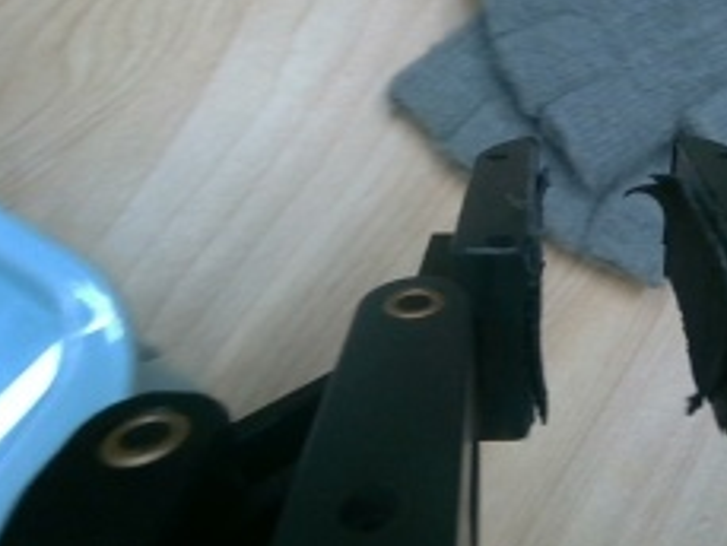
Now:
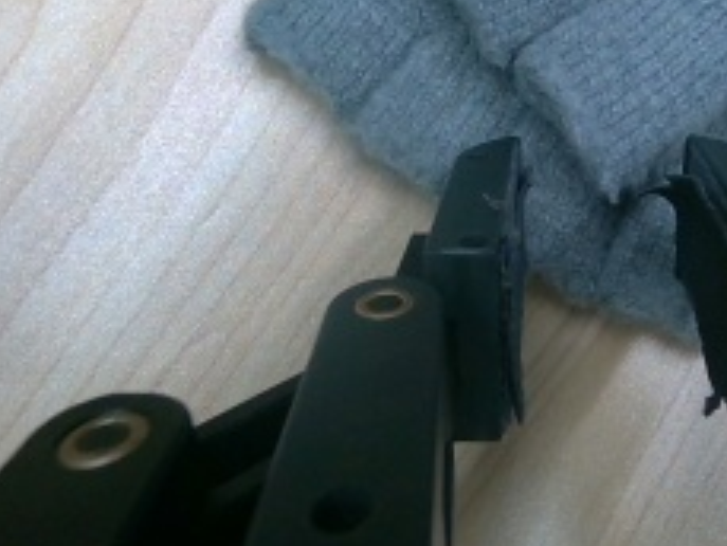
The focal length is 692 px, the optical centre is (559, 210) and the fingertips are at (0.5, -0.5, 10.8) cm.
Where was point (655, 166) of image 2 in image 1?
[616, 176]
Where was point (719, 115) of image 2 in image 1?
[653, 150]
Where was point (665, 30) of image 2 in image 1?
[623, 101]
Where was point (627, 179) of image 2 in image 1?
[600, 180]
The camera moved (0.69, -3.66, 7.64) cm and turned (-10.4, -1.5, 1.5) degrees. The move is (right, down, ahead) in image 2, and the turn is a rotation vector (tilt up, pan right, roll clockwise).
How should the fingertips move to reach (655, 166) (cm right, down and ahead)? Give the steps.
Match in image 1: (616, 176)
Lens distortion: small
With the camera's turn undone = (616, 176) rotated by (10.4, 1.5, -1.5) degrees = (633, 45)
Shift in y = 45 - 166 = -121 px
Pixels from centre = 45 - 210 = -165 px
Depth = (focal length * move down - pixels from centre * move ahead) / shift = (692 * (-3.66) - (-165) * 7.64) / (-121) = (-2532.72 - (-1260.6)) / (-121) = -1272.12 / (-121) = 10.5 cm
Right of the camera = (x - centre x) * depth / focal length = (655 - 559) * 10.5 / 692 = 1.5 cm
Down from the camera = (y - centre y) * depth / focal length = (166 - 210) * 10.5 / 692 = -0.7 cm
From the fingertips = (right, down, depth) - fingertips = (1.5, -0.7, 10.5) - (0.5, -0.5, 10.8) = (1.0, -0.2, -0.3) cm
Would closing now pinch that exact spot? yes
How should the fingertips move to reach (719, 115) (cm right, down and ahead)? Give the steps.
Match in image 1: (653, 150)
Lens distortion: small
With the camera's turn undone = (653, 150) rotated by (10.4, 1.5, -1.5) degrees = (672, 17)
Shift in y = 17 - 115 = -98 px
Pixels from centre = 17 - 210 = -193 px
Depth = (focal length * move down - pixels from centre * move ahead) / shift = (692 * (-3.66) - (-193) * 7.64) / (-98) = (-2532.72 - (-1474.52)) / (-98) = -1058.2 / (-98) = 10.8 cm
Right of the camera = (x - centre x) * depth / focal length = (719 - 559) * 10.8 / 692 = 2.5 cm
Down from the camera = (y - centre y) * depth / focal length = (115 - 210) * 10.8 / 692 = -1.5 cm
From the fingertips = (right, down, depth) - fingertips = (2.5, -1.5, 10.8) - (0.5, -0.5, 10.8) = (2.0, -1.0, 0.0) cm
Would closing now pinch that exact spot? maybe
